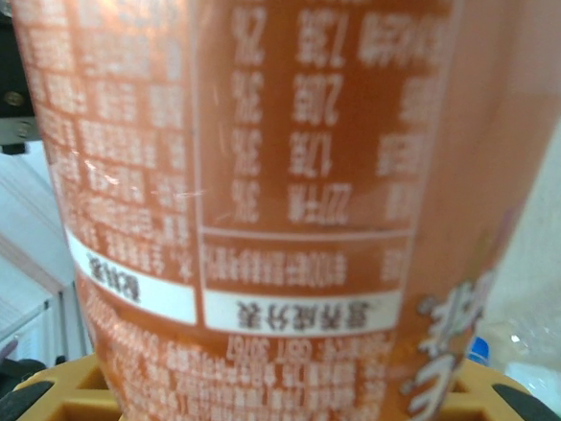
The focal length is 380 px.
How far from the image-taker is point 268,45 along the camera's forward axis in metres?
0.032

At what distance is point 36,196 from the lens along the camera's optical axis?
604mm

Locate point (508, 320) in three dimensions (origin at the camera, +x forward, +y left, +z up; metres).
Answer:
(0.355, -0.211, -0.102)

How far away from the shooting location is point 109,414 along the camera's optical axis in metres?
0.055

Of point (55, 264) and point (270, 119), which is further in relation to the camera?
point (55, 264)

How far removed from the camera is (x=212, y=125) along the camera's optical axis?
0.115 feet

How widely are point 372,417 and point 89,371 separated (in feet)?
0.157

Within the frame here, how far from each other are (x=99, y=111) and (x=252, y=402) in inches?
1.44

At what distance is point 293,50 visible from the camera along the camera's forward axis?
33 millimetres

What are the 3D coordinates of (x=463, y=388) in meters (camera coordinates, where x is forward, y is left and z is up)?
(0.062, -0.030, -0.029)

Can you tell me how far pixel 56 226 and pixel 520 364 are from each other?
67.7 cm

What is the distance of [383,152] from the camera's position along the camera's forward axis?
3.6cm

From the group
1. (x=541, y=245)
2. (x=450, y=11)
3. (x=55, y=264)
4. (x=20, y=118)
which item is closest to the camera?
(x=450, y=11)

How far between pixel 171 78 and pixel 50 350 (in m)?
0.699

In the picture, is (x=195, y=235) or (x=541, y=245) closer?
(x=195, y=235)

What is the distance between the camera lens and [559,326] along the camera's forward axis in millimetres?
327

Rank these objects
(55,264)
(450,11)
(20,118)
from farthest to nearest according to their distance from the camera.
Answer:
(55,264) → (20,118) → (450,11)

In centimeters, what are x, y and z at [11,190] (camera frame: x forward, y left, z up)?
(58.1, 42.5, 3.2)

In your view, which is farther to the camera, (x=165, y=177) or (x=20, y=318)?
(x=20, y=318)

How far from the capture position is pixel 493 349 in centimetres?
36.1

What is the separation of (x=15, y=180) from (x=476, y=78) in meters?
0.697

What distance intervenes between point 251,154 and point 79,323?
68.4 centimetres

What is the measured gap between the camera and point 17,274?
2.118 feet
